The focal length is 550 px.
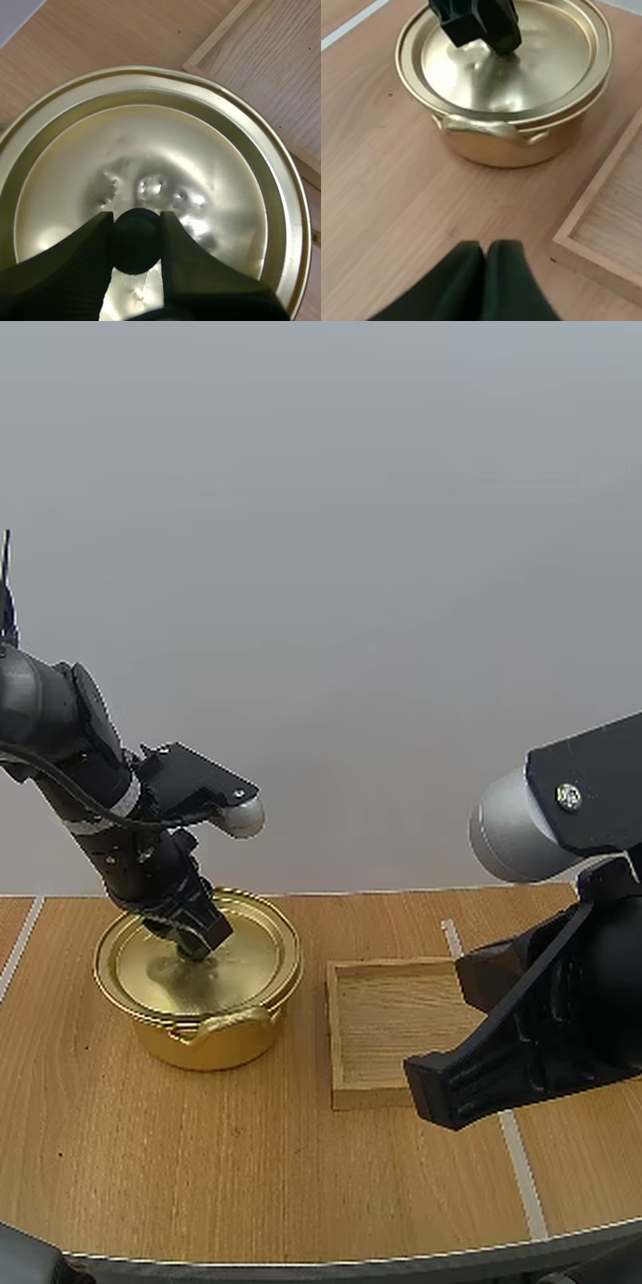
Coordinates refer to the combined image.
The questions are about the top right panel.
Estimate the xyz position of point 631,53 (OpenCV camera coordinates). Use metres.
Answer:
(0.152, -0.109, 0.540)

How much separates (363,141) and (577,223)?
0.200 meters

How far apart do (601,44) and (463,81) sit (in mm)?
115

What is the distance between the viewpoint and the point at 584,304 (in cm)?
37.8

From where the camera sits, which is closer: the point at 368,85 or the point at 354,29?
the point at 368,85

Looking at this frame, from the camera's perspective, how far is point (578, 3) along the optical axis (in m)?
0.460

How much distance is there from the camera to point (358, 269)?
40.8 centimetres

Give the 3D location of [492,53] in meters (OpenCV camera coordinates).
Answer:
(0.009, -0.084, 0.429)

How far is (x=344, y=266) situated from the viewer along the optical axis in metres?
0.410

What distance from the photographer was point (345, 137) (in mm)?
488

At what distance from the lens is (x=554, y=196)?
43.6 cm

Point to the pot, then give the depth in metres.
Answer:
(504,83), 0.414 metres

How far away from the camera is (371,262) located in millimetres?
411

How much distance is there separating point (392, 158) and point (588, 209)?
16.9cm

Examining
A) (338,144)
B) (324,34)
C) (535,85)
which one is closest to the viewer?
(535,85)

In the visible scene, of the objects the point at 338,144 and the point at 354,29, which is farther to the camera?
the point at 354,29

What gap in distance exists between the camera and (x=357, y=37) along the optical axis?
1.888 feet

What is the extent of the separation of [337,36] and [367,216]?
229 millimetres
